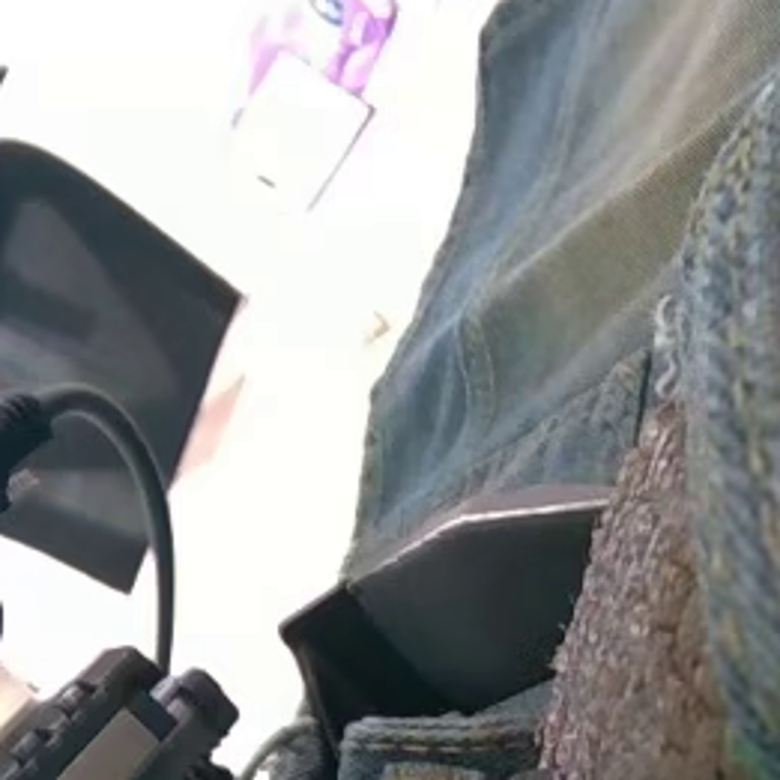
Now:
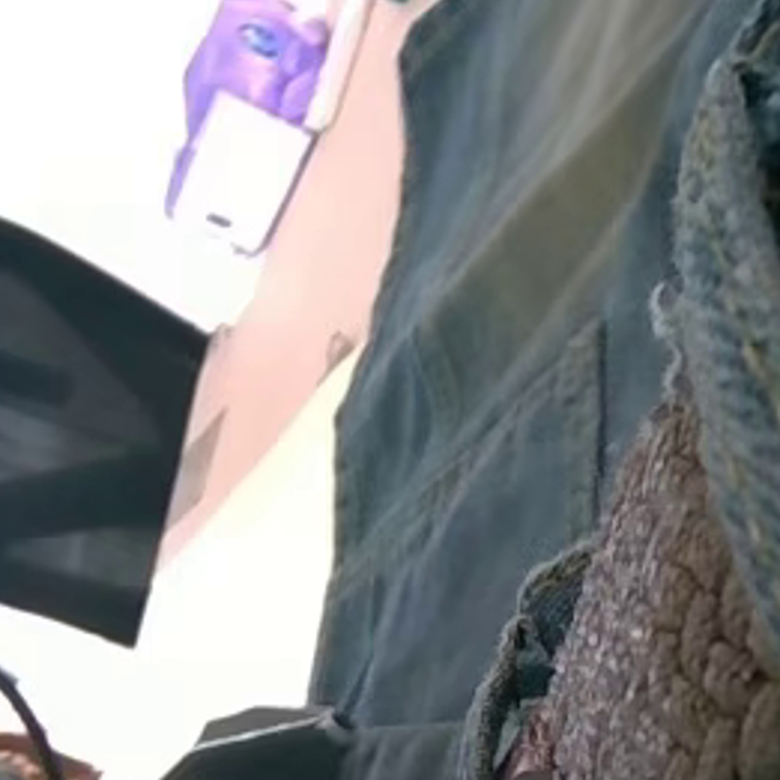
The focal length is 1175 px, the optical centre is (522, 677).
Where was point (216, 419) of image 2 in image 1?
[239, 379]
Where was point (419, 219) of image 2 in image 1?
[481, 203]
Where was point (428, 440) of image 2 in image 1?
[465, 429]
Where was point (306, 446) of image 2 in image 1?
[333, 418]
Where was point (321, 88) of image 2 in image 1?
[383, 63]
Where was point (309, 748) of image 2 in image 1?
moved
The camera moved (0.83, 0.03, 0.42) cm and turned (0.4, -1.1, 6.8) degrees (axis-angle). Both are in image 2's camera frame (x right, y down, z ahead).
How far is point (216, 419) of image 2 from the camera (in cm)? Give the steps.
In image 1: (239, 379)
Lens distortion: small
Corrected for the turn = (239, 379) rotated by (-0.4, 1.1, -6.8) degrees = (231, 423)
Parallax in x = 231 − 216 = 15 px
Pixels from centre = 231 − 522 = -291 px
Depth = (focal length × move right − pixels from centre × move ahead) ÷ parallax = (1175 × 0.83 − (-291) × 0.42) ÷ 15 = (975.25 − (-122.22)) ÷ 15 = 1097.47 ÷ 15 = 73.2 cm
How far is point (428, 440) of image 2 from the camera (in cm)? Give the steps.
In image 1: (465, 429)
Lens distortion: small
Corrected for the turn = (465, 429) rotated by (-0.4, 1.1, -6.8) degrees = (459, 445)
Parallax in x = 459 − 428 = 31 px
Pixels from centre = 459 − 522 = -63 px
Depth = (focal length × move right − pixels from centre × move ahead) ÷ parallax = (1175 × 0.83 − (-63) × 0.42) ÷ 31 = (975.25 − (-26.46)) ÷ 31 = 1001.71 ÷ 31 = 32.3 cm
